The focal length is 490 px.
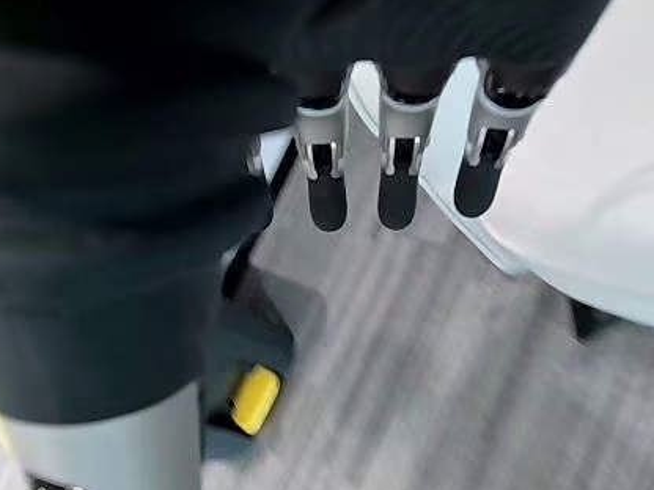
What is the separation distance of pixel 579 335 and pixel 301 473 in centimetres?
48.3

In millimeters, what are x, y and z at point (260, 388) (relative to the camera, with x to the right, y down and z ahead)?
(-125, 272, 905)

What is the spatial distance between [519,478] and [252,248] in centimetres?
75.1

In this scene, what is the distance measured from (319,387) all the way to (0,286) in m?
0.857

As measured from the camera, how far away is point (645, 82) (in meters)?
0.360

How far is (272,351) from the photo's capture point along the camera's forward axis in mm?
935

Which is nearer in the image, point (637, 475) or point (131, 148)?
point (131, 148)

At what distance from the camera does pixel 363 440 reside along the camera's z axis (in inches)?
30.27

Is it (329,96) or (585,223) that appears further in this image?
(585,223)

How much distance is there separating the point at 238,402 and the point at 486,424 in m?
0.454

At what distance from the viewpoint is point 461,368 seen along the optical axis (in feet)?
2.425

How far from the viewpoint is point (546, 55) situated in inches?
3.30

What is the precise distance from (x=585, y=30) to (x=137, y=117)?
0.068 m

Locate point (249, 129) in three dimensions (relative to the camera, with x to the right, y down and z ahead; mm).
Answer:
(-10, -14, 64)

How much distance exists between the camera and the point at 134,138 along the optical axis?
0.051 m

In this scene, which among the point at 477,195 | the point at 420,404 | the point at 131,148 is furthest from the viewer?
the point at 420,404

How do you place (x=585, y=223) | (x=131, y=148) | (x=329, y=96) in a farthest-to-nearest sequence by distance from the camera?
(x=585, y=223) → (x=329, y=96) → (x=131, y=148)

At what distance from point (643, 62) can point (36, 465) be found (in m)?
0.424

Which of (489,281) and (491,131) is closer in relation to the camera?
(491,131)

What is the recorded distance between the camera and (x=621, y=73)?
374 millimetres

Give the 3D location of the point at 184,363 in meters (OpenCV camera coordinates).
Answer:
(-0.018, 0.015, 0.062)

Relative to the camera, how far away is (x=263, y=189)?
0.075 metres

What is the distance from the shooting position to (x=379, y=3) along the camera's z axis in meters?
0.070
